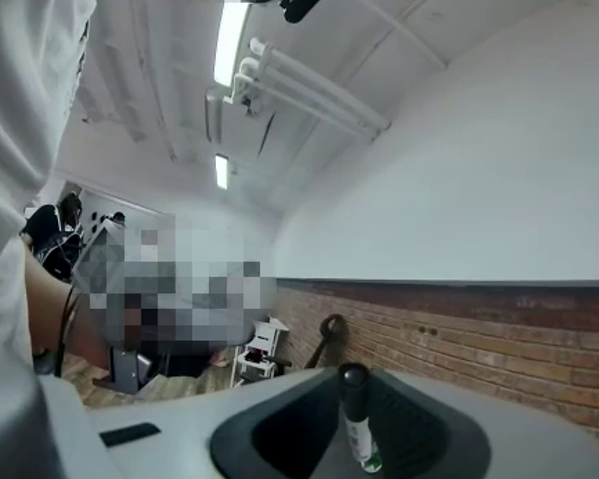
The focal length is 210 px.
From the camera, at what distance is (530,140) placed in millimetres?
465

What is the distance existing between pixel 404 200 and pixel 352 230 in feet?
1.81

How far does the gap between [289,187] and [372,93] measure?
2.51 meters

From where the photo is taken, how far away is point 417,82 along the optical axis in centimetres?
143.7

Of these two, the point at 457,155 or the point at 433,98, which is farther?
the point at 433,98

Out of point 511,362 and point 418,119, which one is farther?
point 418,119

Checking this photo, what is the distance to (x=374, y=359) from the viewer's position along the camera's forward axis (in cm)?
104.7

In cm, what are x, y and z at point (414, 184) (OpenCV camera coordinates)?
(64.0, -33.4, 107.3)

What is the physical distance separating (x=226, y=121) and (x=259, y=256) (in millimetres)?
3165

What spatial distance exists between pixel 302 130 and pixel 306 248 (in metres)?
1.52

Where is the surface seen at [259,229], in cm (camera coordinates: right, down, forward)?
(-94.1, -24.7, 503.3)

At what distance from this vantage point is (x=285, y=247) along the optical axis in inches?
146.37

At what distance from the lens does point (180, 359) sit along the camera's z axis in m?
0.21

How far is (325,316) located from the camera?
70.90 inches

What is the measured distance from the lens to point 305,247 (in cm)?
262.9

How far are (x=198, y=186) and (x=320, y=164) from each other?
3175mm

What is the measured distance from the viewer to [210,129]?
255.8 centimetres

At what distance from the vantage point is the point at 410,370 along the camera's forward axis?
786 mm

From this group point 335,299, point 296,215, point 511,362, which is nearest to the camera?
point 511,362

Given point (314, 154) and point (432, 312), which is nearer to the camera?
point (432, 312)

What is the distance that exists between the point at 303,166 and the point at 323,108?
1.56 meters

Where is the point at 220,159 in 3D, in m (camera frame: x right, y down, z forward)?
(-1.264, -1.252, 3.304)

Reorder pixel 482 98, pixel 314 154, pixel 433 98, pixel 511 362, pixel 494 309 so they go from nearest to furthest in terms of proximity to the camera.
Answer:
pixel 511 362
pixel 494 309
pixel 482 98
pixel 433 98
pixel 314 154
